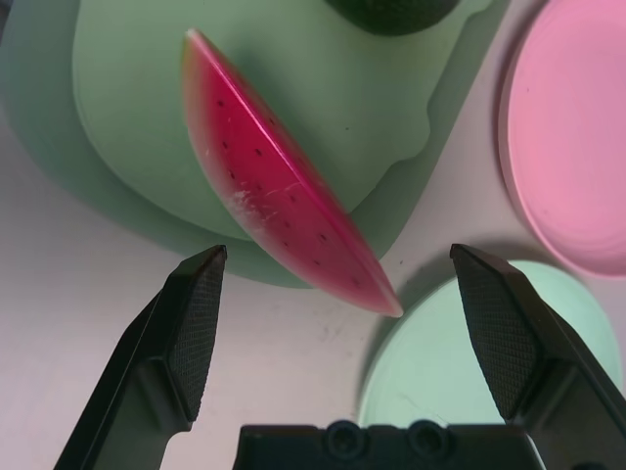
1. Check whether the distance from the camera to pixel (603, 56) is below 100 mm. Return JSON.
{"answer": false}
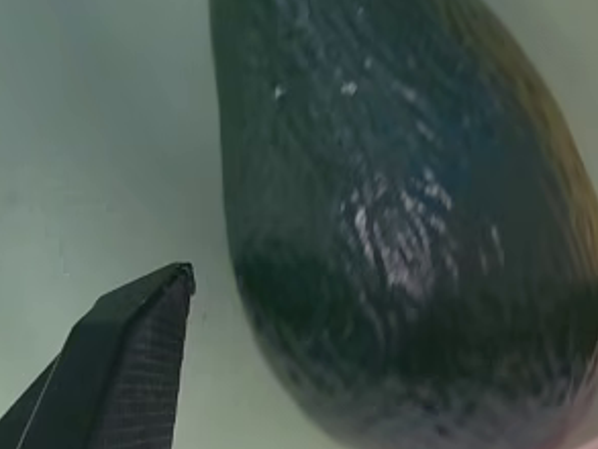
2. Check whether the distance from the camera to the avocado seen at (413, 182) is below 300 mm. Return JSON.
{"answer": true}
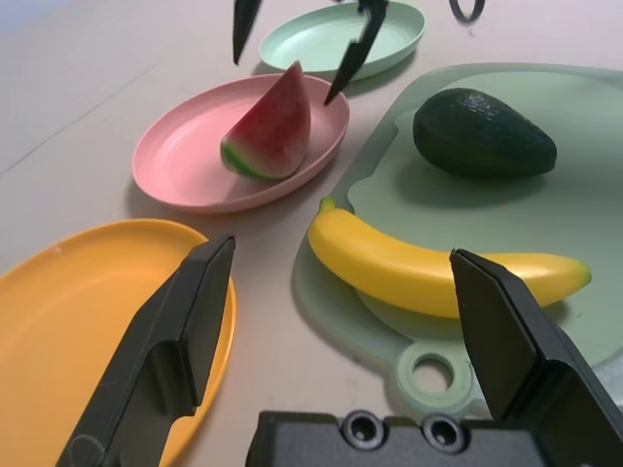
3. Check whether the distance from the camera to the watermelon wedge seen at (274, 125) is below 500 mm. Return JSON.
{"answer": true}
